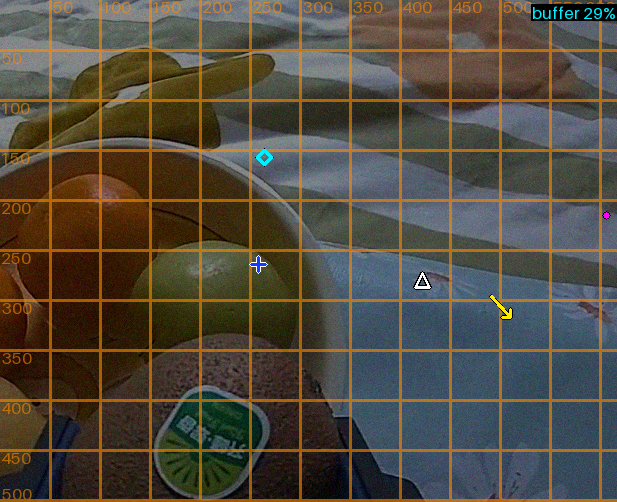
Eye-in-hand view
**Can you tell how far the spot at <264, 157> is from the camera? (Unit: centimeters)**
50.5 cm

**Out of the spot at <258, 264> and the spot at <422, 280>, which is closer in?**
the spot at <258, 264>

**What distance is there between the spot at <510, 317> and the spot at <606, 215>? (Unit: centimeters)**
33.8 cm

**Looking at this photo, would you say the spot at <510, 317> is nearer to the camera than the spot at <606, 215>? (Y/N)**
Y

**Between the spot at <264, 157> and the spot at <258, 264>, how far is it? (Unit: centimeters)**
34.7 cm

